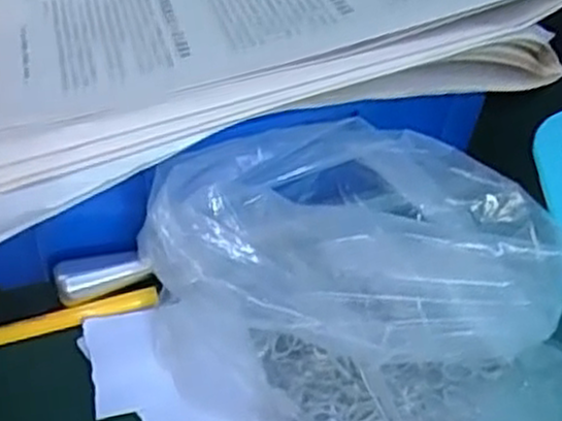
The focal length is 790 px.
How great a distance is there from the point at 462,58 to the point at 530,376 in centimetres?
14.2

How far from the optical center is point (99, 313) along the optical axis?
0.38 meters

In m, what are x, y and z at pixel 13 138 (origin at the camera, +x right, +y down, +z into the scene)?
(-0.107, -0.029, 0.310)

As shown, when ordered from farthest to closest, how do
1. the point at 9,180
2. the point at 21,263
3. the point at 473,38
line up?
1. the point at 21,263
2. the point at 473,38
3. the point at 9,180

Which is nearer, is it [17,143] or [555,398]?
[17,143]

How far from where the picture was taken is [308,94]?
0.33 meters

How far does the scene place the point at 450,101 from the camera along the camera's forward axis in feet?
1.33

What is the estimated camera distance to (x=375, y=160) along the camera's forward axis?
375 mm

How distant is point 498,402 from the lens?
365mm

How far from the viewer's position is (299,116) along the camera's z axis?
0.37 metres

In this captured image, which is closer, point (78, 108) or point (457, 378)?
point (78, 108)

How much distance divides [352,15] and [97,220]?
160mm

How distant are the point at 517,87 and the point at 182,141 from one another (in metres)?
0.16

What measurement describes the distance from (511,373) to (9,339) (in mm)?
230

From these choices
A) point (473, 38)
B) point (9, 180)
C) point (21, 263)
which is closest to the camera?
point (9, 180)

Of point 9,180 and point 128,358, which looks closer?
point 9,180

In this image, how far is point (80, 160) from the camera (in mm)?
313

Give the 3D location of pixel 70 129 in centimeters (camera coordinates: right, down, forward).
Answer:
(-8.5, -3.3, 31.3)

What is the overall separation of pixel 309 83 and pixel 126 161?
8.3 cm

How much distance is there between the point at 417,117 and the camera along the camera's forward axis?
39.9 centimetres

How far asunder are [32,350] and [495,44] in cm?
25.2

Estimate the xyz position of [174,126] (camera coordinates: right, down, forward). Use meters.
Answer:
(-0.043, -0.034, 0.320)

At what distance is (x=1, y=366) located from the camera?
36.4 centimetres
